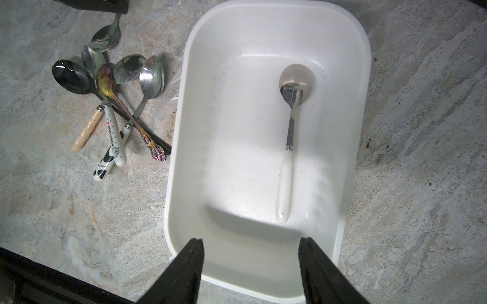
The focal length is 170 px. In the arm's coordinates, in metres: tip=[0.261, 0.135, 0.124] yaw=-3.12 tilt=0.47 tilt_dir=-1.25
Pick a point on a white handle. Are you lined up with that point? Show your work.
White handle: at (283, 206)
Going straight down, the gripper lands at: (262, 191)
Offset right in the picture ≈ 0.025 m
Offset up in the picture ≈ -0.014 m
Picture right, in the arm's axes = (cos(yaw), sin(yaw)) = (cos(-3.12), sin(-3.12)) = (-1.000, -0.022)
Picture up, in the arm's axes = (-sin(yaw), cos(yaw)) = (0.022, -1.000)
Move = offset right * picture right + offset up * picture up = 0.025 * (-1.000, -0.022) + (-0.014) * (0.022, -1.000) = (-0.025, 0.013) m
Target = tip + move = (0.261, 0.135) + (-0.025, 0.013) = (0.236, 0.148) m
Length of the move = sqrt((-0.025)^2 + 0.013^2) = 0.028 m
Lined up (within 0.02 m)? 0.028 >= 0.02, so no
